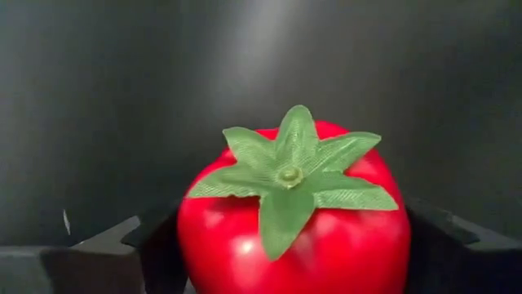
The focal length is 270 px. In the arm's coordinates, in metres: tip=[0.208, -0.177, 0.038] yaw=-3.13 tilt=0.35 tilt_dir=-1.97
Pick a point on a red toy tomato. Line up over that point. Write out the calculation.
Red toy tomato: at (294, 220)
Going straight down, the gripper lands at: (287, 195)
Error right in the image: about -0.009 m (measured in the arm's xy plane; from this camera angle, the point appears right of the landing spot)
Error up in the image: about 0.003 m
Image right, in the arm's axes = (cos(yaw), sin(yaw)) = (cos(-3.13), sin(-3.13)) = (-1.000, -0.012)
Image up, in the arm's axes = (-sin(yaw), cos(yaw)) = (0.012, -1.000)
Move = error right * image right + error up * image up = -0.009 * (-1.000, -0.012) + 0.003 * (0.012, -1.000) = (0.009, -0.003) m
Target = tip + move = (0.208, -0.177) + (0.009, -0.003) = (0.217, -0.180) m
Length of the move = sqrt(0.009^2 + (-0.003)^2) = 0.009 m
Lined up to begin with (within 0.02 m)? 0.009 < 0.02, so yes
